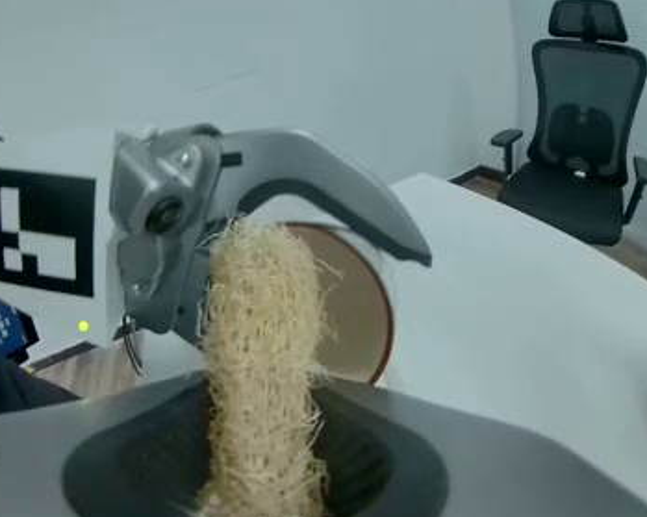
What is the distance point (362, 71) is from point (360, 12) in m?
0.311

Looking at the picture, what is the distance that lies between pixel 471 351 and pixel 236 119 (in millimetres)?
1275

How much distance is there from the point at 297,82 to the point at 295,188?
4.443ft

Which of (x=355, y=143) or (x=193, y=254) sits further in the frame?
(x=355, y=143)

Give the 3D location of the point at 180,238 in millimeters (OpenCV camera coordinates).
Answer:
(-62, -8, 111)

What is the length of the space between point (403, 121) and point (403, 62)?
339mm

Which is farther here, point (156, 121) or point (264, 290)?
point (156, 121)

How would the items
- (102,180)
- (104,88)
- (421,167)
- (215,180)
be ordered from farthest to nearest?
(421,167), (104,88), (215,180), (102,180)

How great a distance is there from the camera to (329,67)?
4.015 feet

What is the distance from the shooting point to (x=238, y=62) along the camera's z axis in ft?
3.390

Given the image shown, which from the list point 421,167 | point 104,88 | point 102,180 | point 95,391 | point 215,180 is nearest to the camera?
point 102,180

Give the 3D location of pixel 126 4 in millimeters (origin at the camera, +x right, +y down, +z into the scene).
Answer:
(-753, -1047, 697)

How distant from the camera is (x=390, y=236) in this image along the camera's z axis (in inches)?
4.81

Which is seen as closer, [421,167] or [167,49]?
[167,49]

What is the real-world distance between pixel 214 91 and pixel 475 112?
175.5 centimetres

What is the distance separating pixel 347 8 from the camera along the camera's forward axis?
1.105 meters

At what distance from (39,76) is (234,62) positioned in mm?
874

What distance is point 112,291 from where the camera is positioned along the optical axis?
9.6cm

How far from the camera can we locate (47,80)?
0.677 meters

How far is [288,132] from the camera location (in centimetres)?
11.0

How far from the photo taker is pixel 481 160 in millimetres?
2031

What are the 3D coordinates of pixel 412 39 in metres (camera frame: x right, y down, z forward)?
(0.553, -1.209, 1.327)

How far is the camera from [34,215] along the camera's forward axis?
2.71 inches
